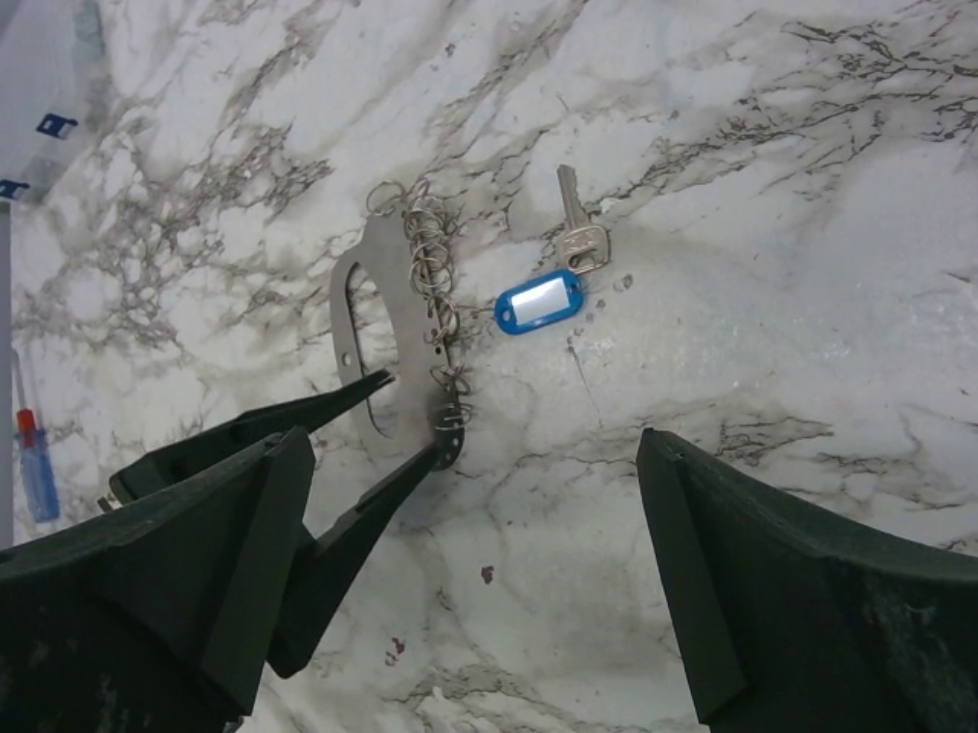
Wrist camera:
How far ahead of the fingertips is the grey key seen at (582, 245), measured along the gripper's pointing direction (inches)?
about 5.4 inches

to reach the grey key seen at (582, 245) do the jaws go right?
yes

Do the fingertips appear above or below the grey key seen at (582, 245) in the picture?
below

